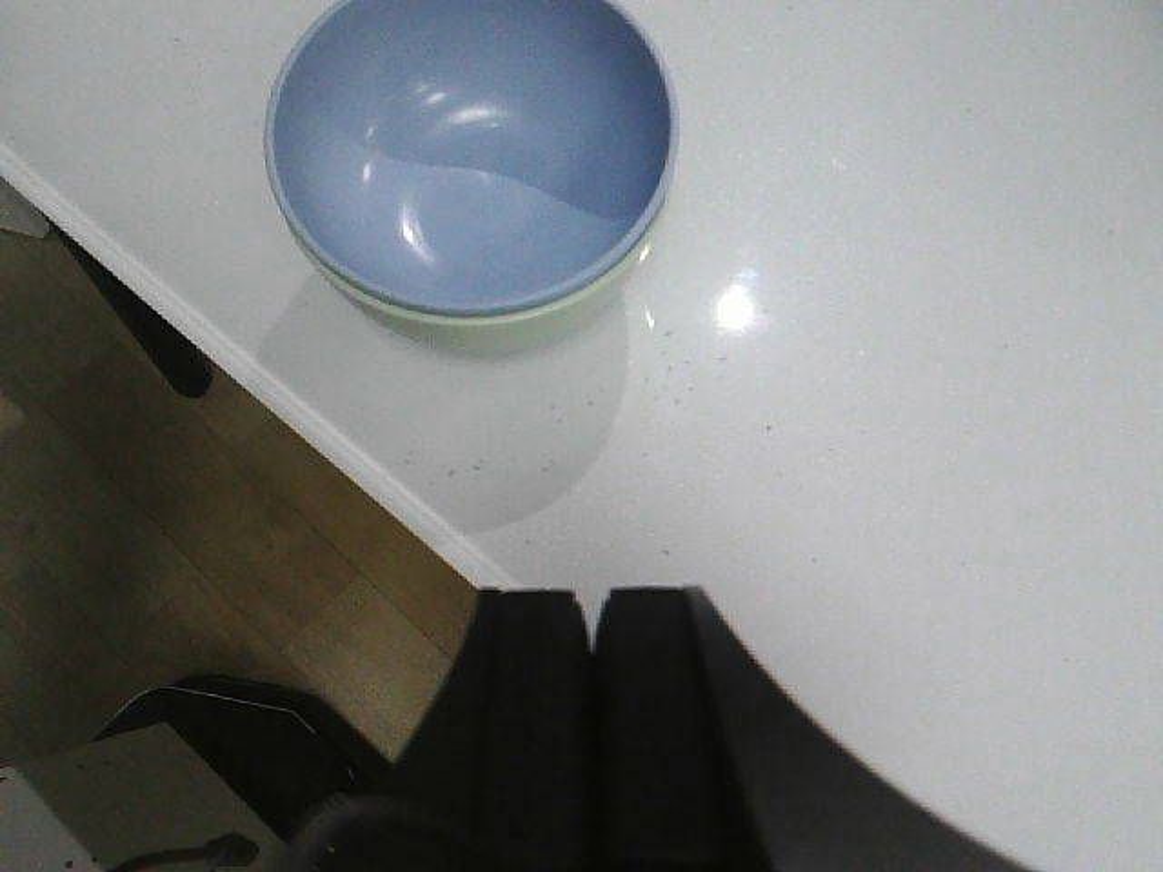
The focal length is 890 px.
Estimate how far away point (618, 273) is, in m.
0.29
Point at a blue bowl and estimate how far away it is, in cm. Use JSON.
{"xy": [469, 153], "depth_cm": 36.3}
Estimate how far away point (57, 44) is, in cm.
41.7
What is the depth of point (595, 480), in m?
0.32
